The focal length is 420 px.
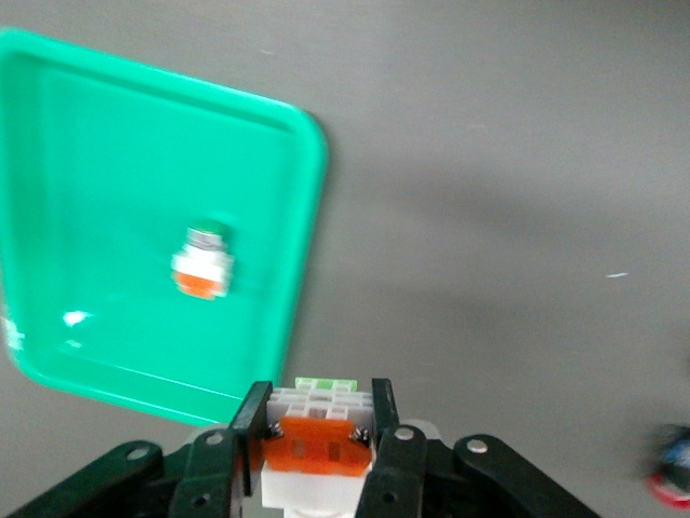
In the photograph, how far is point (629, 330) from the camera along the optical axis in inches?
14.50

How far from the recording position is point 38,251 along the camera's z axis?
14.98 inches

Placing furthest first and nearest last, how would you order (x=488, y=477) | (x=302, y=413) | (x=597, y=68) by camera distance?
(x=597, y=68)
(x=302, y=413)
(x=488, y=477)

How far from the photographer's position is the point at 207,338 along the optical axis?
416 millimetres

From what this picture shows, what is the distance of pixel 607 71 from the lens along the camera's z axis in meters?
0.29

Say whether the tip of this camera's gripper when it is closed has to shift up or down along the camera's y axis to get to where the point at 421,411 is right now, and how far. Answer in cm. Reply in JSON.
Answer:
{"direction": "down", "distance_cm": 9.0}

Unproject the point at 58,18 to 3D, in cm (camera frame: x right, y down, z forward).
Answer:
(-21.8, -18.4, 31.2)

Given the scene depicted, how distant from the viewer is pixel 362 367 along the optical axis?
413mm

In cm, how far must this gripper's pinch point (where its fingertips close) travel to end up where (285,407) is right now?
2.6

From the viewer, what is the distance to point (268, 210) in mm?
357

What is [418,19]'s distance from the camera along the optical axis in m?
0.29

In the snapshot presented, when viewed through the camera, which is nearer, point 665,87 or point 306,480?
point 306,480

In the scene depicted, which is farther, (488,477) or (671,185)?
(671,185)

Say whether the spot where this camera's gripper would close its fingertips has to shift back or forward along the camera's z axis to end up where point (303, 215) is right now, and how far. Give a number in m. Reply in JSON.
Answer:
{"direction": "forward", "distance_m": 0.160}

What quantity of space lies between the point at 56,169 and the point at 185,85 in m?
0.15

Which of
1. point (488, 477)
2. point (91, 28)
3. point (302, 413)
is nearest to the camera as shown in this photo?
point (488, 477)

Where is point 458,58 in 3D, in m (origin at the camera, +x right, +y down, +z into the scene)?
(0.079, -0.147, 0.298)

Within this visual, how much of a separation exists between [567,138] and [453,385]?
244 millimetres

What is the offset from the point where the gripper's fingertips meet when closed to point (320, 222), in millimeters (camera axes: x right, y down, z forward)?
(-13, -97, 193)

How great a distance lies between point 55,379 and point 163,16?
1.186 ft

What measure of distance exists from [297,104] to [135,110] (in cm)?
13.3

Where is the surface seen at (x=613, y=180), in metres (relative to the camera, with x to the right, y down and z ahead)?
(0.205, -0.064, 0.320)

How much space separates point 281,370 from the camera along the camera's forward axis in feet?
1.39

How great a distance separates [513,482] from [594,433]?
1.325 ft

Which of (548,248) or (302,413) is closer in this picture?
(302,413)

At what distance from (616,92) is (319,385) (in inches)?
11.74

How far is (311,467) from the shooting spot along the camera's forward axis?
0.14 metres
